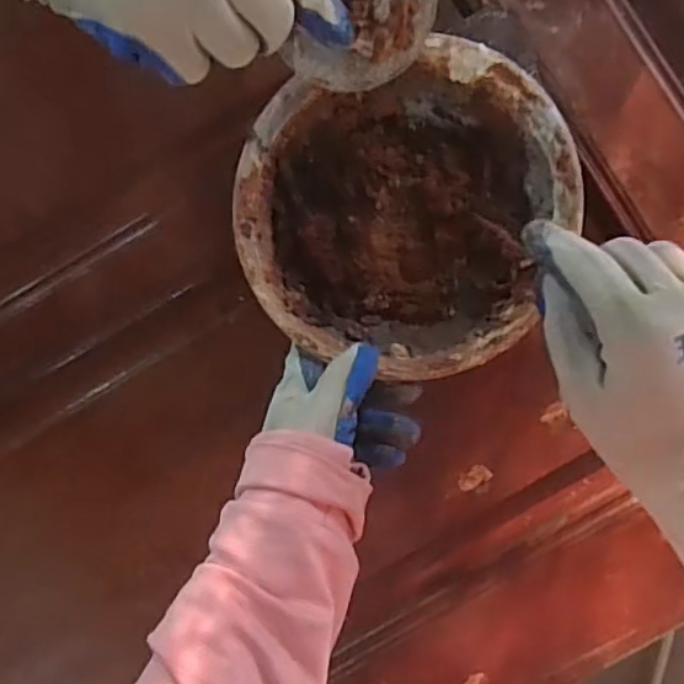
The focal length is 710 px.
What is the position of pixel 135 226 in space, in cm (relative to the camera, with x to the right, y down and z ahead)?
(-15.2, -8.4, 51.6)

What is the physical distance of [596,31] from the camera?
0.527 m

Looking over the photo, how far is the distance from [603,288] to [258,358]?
267 mm

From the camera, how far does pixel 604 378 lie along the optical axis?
0.325 m

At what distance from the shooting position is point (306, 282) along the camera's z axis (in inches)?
19.20

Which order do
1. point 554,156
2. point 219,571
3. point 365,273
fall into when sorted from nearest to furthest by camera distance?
point 219,571 < point 554,156 < point 365,273

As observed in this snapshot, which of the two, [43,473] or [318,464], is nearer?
[318,464]

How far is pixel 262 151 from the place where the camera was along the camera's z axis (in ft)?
1.492

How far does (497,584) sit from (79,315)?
1.180ft

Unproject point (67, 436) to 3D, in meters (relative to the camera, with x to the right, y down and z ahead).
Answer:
(-0.205, 0.070, 0.515)

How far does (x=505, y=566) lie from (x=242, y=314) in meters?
0.260

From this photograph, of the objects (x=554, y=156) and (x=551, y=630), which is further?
(x=551, y=630)

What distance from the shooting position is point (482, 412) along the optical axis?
1.676 ft

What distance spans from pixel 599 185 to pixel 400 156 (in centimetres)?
14.4

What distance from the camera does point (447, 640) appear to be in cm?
49.9

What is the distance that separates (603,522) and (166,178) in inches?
15.71

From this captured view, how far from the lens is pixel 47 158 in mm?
531

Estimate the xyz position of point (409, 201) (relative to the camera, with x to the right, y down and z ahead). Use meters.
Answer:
(0.046, -0.099, 0.507)

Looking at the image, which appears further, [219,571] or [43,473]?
[43,473]

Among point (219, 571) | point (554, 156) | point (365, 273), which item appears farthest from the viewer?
point (365, 273)

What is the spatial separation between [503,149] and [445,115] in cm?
4.6

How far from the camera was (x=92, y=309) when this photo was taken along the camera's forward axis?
51.7 cm

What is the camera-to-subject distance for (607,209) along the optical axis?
0.522 metres
